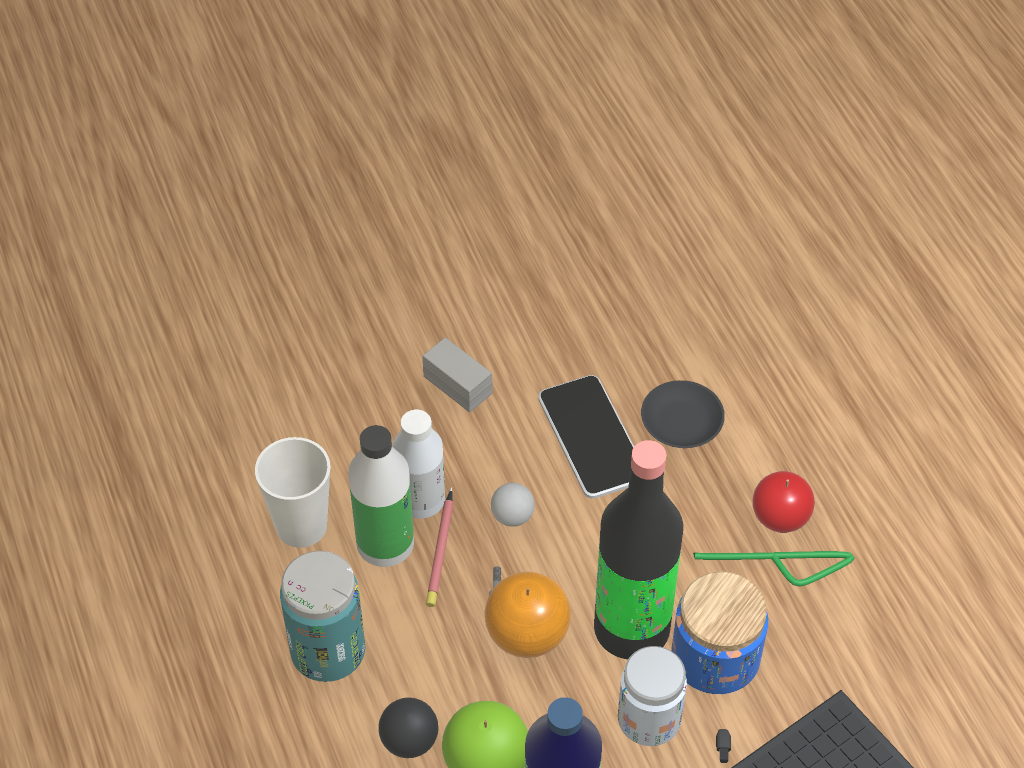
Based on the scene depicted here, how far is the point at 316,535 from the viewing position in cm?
203.1

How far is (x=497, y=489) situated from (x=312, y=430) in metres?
0.223

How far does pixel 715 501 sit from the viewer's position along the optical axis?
207.5cm

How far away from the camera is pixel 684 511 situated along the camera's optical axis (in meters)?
2.068

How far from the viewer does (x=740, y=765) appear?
6.176ft

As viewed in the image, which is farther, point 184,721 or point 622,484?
point 622,484

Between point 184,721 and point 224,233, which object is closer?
point 184,721

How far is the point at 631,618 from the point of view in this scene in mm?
1900

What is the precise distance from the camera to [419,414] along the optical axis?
77.67 inches

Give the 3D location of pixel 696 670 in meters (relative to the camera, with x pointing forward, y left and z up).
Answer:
(1.912, -0.176, -0.274)

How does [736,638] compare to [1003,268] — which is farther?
[1003,268]

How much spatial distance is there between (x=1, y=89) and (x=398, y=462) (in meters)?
0.838

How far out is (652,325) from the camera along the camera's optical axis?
2.213 meters

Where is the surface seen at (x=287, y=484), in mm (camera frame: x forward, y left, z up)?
(2038, 229, -102)

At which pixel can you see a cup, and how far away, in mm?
(295, 478), 2035 mm

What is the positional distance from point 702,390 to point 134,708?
67.9 cm

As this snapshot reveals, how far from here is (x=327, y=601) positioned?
1.849 meters

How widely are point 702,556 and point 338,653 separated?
1.271 ft
